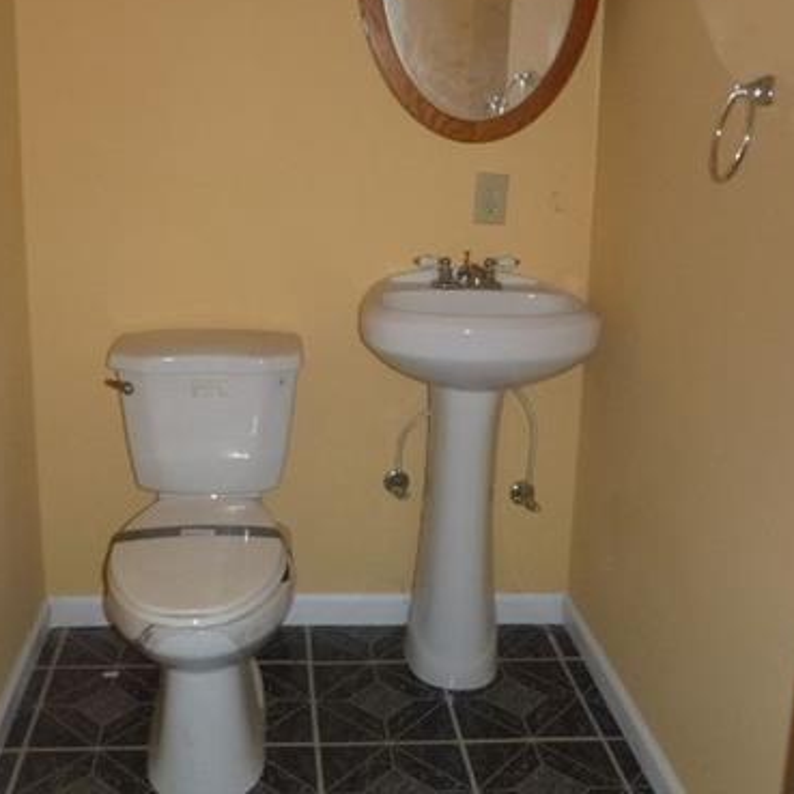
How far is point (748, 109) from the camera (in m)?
1.48
